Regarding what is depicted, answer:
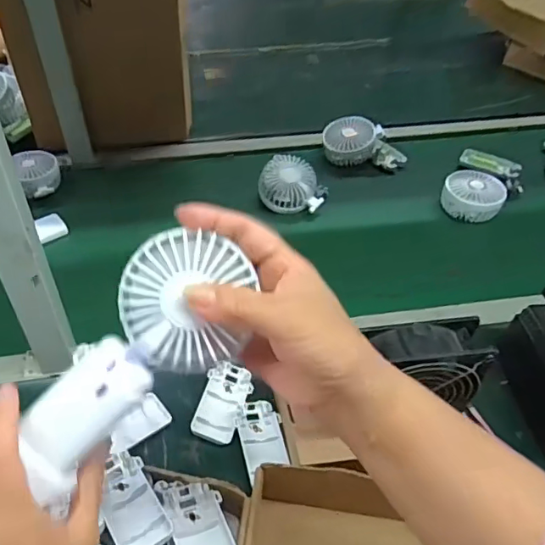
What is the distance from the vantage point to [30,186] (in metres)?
0.801

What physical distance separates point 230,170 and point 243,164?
0.030m

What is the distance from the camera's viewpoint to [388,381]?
311 millimetres

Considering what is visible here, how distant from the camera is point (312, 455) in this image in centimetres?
48.7

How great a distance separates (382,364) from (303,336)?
0.179 feet

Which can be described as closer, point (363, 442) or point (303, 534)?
point (363, 442)

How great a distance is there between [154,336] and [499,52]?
1.256 meters

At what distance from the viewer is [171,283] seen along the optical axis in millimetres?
298

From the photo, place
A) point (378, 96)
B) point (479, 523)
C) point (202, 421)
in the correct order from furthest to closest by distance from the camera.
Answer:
point (378, 96)
point (202, 421)
point (479, 523)

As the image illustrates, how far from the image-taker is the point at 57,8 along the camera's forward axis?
0.755 metres

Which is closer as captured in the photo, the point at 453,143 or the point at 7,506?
the point at 7,506

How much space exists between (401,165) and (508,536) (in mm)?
737

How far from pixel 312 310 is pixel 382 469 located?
4.47 inches

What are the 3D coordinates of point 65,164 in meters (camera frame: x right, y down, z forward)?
(-0.356, -0.185, 0.882)

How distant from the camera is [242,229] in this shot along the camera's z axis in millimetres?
330

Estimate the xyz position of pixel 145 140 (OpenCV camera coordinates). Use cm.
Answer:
(-22.5, -22.9, 91.6)

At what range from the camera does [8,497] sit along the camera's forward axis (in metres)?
0.266

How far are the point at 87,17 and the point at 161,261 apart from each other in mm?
645

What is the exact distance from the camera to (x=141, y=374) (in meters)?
0.304

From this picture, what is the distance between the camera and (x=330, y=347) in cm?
30.3

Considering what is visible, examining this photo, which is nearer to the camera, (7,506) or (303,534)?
(7,506)

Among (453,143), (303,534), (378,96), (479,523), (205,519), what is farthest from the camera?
(378,96)

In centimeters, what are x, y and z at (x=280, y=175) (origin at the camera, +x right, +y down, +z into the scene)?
(0.9, -14.7, 82.8)
